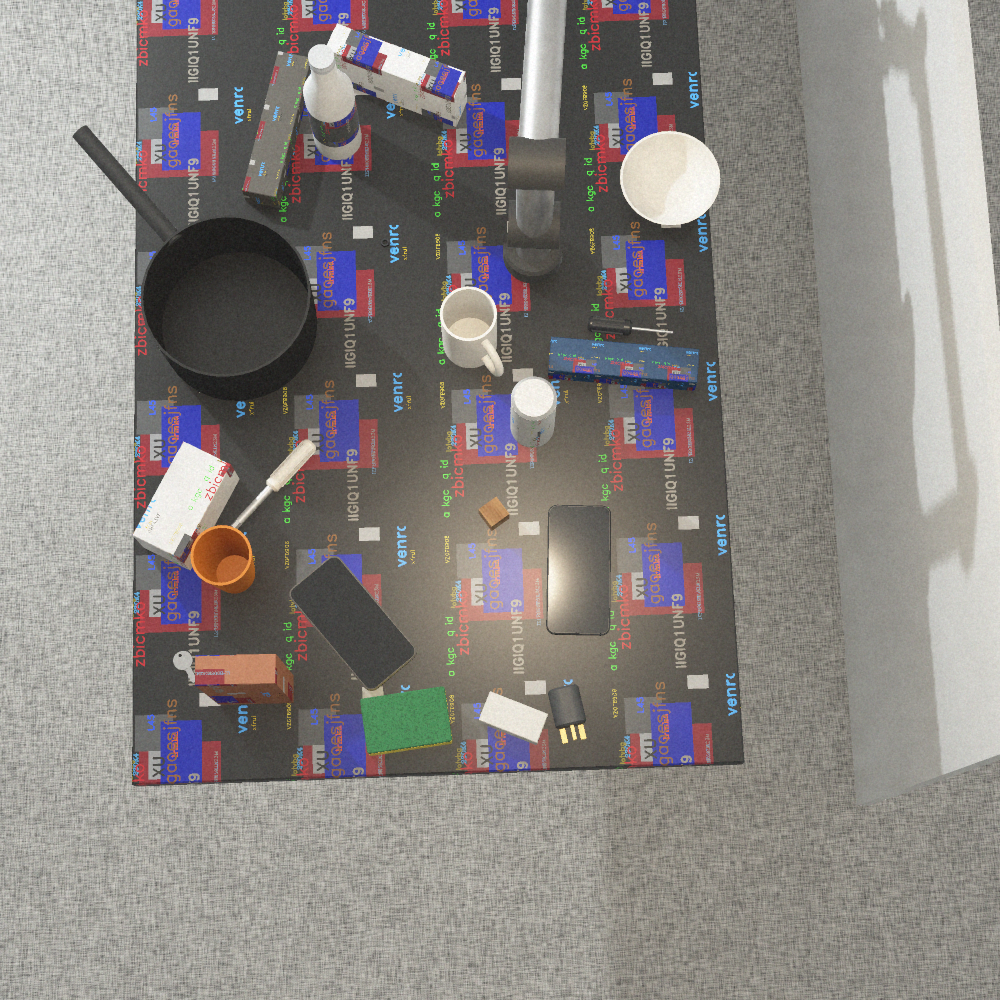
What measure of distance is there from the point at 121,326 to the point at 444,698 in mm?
1224

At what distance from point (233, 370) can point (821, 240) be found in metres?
1.197

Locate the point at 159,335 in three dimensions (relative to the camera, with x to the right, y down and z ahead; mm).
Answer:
(-414, -200, 2340)

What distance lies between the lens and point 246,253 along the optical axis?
2.391 m

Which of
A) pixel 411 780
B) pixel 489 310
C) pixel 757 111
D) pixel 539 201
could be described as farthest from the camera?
pixel 757 111

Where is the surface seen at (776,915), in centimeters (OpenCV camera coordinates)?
(42.8, 64.4, 298.2)

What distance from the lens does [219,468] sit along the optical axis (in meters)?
2.257

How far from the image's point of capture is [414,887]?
2.992m

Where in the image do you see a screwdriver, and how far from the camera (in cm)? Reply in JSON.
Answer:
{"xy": [615, 326], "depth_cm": 235.2}

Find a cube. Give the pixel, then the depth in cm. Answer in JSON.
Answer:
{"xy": [493, 513], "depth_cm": 229.4}

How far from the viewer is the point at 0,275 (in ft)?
10.545

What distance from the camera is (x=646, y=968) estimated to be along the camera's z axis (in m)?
2.965

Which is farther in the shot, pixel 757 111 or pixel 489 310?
pixel 757 111

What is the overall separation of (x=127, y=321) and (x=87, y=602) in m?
0.475

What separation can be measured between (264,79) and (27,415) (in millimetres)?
946

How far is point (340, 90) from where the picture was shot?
2265mm

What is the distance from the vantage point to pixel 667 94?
2.441 metres

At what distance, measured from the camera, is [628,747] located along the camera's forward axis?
2.259 metres

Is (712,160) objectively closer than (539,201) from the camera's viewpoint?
No
